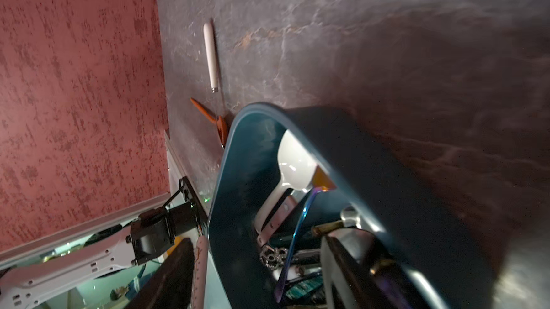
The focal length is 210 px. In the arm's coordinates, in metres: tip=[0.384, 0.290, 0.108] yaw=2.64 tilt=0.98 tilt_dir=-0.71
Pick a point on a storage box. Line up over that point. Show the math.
Storage box: at (416, 208)
Going straight down, the gripper lands at: (370, 186)
Error right in the picture ~ 0.036 m
Error up in the picture ~ 0.019 m, ignoring height (the point only appears below the landing spot because of the viewpoint)
Picture right, in the arm's axes = (cos(yaw), sin(yaw)) = (cos(2.64), sin(2.64)) = (-0.877, 0.481)
Picture up, in the arm's axes = (-sin(yaw), cos(yaw)) = (-0.481, -0.877)
Move = error right * picture right + error up * picture up = 0.036 * (-0.877, 0.481) + 0.019 * (-0.481, -0.877) = (-0.041, 0.001) m
Goal = tip + move = (0.384, 0.290) + (-0.041, 0.001) = (0.343, 0.291) m
Length of the move = sqrt((-0.041)**2 + 0.001**2) = 0.041 m
Already lined up (within 0.02 m)? 0.041 >= 0.02, so no
